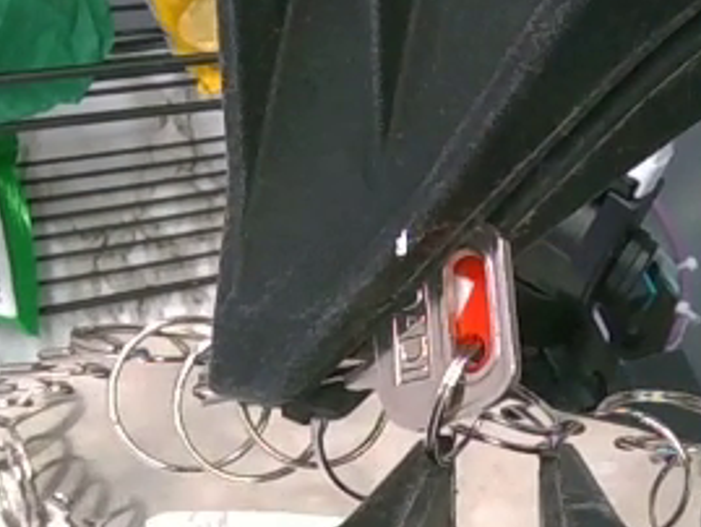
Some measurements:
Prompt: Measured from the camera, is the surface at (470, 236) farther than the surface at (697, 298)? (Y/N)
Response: N

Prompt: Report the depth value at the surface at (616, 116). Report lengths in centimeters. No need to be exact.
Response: approx. 12 cm

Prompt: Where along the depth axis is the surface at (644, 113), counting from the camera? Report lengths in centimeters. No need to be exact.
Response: approx. 12 cm

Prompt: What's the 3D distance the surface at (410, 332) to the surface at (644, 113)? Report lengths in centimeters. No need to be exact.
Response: approx. 4 cm

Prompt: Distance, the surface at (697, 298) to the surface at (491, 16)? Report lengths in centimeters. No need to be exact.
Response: approx. 52 cm

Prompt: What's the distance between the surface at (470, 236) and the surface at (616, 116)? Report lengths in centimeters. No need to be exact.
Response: approx. 2 cm

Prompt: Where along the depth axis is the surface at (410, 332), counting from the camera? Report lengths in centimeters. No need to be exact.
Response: approx. 13 cm

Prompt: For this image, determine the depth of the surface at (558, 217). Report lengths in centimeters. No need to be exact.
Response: approx. 13 cm

